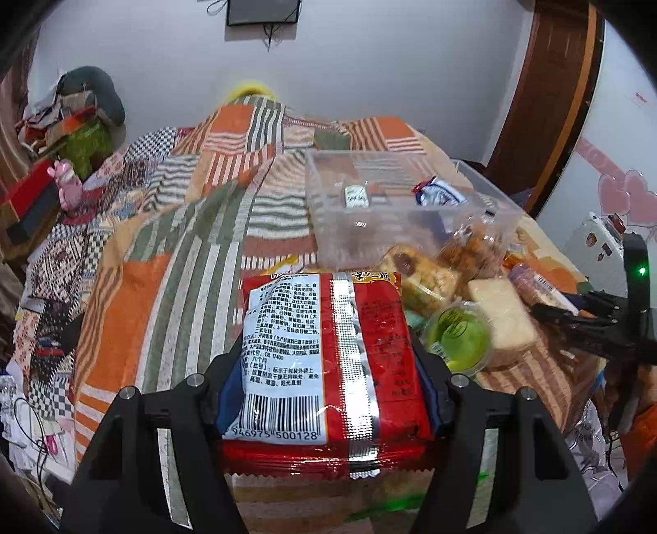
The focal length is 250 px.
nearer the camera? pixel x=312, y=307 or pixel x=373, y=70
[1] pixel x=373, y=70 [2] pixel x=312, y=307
2

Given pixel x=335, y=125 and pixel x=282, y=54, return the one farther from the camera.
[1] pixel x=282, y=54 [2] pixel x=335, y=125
1

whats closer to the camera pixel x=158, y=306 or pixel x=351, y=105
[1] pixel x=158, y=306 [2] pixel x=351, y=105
1

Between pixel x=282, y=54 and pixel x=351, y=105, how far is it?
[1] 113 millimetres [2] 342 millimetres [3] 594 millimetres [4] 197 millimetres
3

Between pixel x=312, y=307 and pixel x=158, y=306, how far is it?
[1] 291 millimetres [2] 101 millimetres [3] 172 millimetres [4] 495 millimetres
3

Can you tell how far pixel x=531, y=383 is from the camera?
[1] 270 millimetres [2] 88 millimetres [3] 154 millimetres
3

